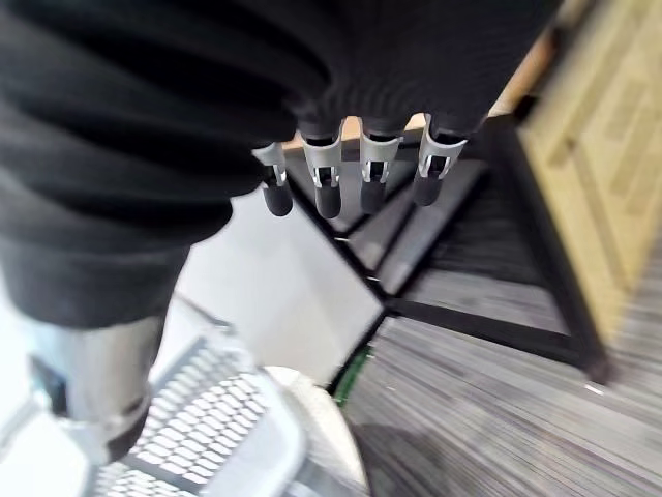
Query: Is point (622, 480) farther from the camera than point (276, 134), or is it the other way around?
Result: point (622, 480)
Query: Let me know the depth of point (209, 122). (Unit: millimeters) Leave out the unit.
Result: 55
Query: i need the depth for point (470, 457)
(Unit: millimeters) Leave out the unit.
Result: 652
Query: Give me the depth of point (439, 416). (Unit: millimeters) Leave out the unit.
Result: 752
